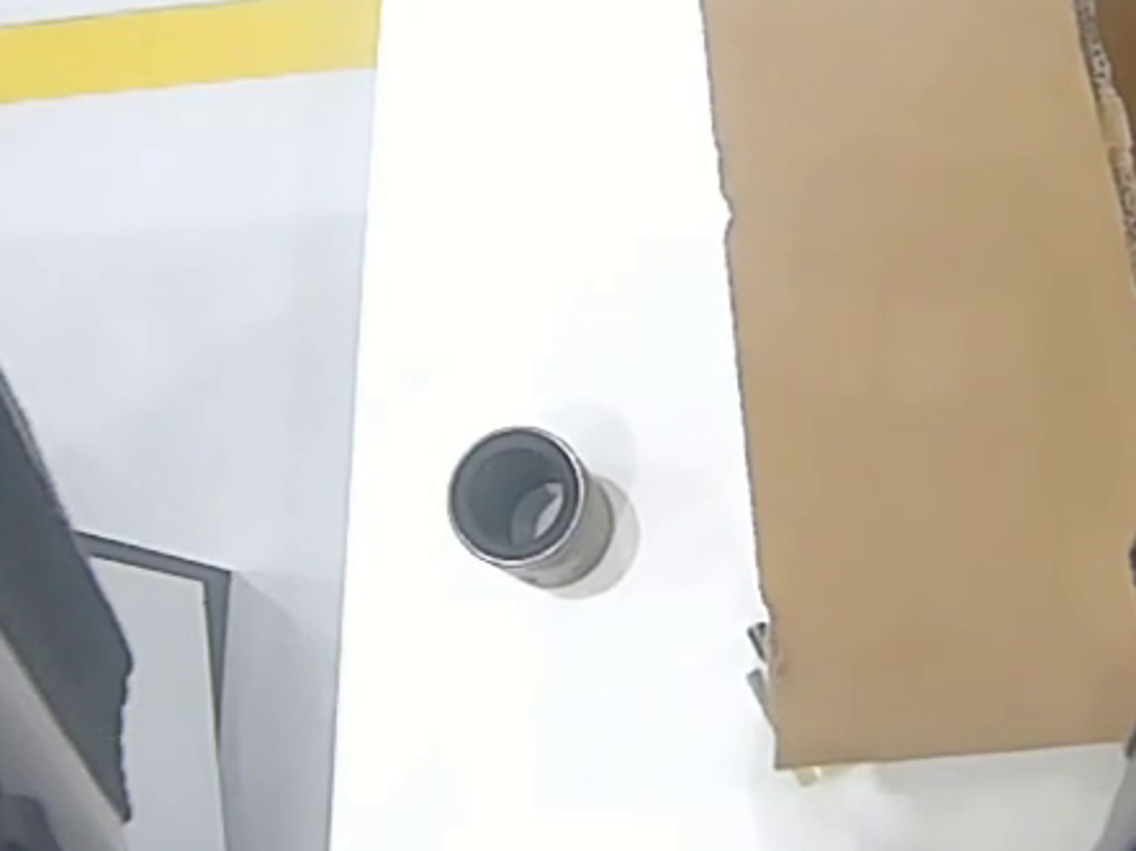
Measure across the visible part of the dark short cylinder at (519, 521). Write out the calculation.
Physical size ≈ 4.9 cm
Edges: (483, 558), (581, 460)
Size in pixels = √((581 − 483)² + (558 − 460)²) = 139 px
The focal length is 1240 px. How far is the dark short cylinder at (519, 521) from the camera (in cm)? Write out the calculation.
Distance = focal length × physical size ÷ size in pixels = 1240 × 4.9 ÷ 139 = 43.7 cm
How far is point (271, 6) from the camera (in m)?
1.341
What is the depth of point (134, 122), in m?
1.309
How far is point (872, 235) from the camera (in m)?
0.334
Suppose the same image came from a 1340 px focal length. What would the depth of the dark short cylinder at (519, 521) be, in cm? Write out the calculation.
Distance = focal length × physical size ÷ size in pixels = 1340 × 4.9 ÷ 139 = 47.2 cm
